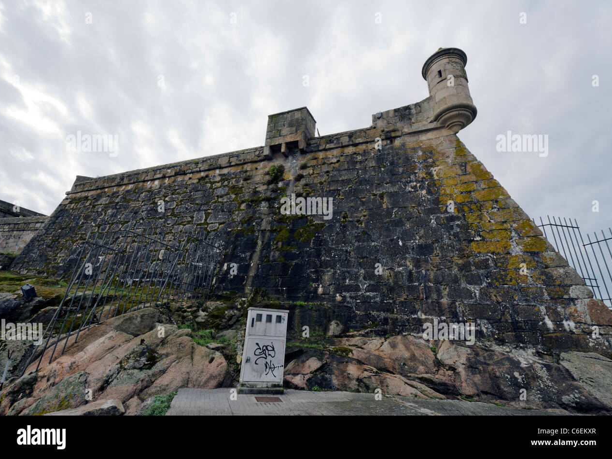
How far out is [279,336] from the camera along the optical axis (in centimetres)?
451

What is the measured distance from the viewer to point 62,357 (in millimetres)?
4156

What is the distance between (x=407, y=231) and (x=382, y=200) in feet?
3.50

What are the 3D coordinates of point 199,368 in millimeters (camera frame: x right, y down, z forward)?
(-1577, 2058, 4219)

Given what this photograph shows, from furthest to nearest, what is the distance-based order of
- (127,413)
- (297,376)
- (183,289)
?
(183,289) > (297,376) > (127,413)

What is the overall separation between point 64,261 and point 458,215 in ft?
40.8

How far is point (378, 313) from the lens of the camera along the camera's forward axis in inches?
229

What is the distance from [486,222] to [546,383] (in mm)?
2905

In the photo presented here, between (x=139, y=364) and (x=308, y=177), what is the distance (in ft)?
19.2

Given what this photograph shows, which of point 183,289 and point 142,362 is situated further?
point 183,289

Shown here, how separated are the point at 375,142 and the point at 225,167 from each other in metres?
4.94

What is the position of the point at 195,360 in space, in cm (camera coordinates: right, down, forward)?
(-169, 200, 434)

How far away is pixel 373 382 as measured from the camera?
4457mm

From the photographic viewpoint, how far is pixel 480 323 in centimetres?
512

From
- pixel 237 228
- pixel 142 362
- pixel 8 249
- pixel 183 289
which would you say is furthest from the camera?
pixel 8 249

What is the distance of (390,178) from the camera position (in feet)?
23.4

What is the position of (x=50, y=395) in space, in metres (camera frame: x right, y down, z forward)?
(-3.02, 1.96, 3.36)

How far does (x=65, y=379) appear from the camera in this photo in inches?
142

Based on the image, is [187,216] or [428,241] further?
[187,216]

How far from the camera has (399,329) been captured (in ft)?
18.1

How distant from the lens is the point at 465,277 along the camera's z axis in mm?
5518

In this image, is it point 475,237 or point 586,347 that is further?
point 475,237

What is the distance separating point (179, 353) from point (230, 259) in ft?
11.5
